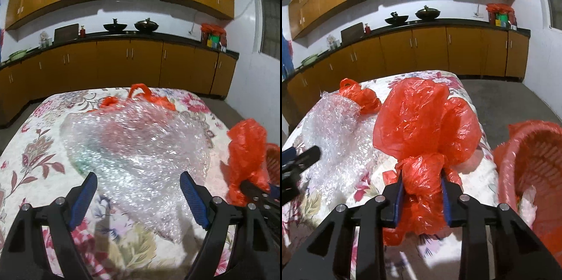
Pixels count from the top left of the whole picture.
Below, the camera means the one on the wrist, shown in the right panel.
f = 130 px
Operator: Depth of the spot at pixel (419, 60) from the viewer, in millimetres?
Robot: 1346 millimetres
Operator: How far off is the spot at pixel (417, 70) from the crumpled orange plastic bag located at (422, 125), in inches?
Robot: 61.7 inches
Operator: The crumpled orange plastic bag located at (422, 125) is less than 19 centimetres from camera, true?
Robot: yes
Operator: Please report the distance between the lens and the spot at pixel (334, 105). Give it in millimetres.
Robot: 169 millimetres
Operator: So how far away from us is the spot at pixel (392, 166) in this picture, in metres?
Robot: 0.165 metres
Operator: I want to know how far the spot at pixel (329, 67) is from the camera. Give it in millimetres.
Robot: 1280 millimetres
